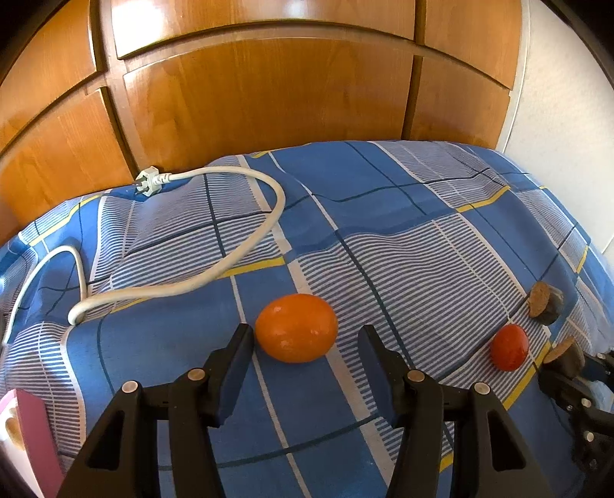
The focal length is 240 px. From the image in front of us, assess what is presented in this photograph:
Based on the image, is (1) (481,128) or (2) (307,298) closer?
(2) (307,298)

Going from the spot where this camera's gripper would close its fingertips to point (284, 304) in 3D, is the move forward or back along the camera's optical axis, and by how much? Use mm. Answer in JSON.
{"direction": "back", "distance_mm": 22}

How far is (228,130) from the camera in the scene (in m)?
0.23

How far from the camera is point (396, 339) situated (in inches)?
4.74

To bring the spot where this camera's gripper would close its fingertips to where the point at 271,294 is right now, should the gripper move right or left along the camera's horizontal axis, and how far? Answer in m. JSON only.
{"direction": "left", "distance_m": 0.020}

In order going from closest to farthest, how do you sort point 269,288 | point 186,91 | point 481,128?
point 269,288 → point 186,91 → point 481,128

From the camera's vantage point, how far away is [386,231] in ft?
0.56

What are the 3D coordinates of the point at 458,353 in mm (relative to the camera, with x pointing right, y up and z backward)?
(92, -52, -112)

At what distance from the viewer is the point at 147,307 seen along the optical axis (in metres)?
0.12

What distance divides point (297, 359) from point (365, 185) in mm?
167

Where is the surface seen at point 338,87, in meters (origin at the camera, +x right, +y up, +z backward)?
(0.041, 0.223, -0.229)

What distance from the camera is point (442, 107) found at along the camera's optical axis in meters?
0.29

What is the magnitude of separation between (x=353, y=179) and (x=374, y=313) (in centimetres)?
13.8

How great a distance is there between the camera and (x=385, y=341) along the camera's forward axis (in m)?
0.12

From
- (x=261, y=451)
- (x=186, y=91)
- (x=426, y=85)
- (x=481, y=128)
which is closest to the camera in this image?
(x=261, y=451)

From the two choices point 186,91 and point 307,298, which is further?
point 186,91

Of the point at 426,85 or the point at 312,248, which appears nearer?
the point at 312,248

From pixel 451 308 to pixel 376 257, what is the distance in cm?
6.2

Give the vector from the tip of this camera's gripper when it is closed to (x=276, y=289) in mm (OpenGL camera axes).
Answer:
(-17, 21, -10)

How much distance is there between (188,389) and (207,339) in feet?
0.18

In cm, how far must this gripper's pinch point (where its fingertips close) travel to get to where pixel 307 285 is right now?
2.6

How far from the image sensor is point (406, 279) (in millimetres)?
143

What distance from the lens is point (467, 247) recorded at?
0.544 feet

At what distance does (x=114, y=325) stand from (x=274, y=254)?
0.386 ft

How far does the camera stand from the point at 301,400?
0.10 meters

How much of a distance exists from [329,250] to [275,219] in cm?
4.0

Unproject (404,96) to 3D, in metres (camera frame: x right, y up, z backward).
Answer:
(0.147, 0.254, -0.260)
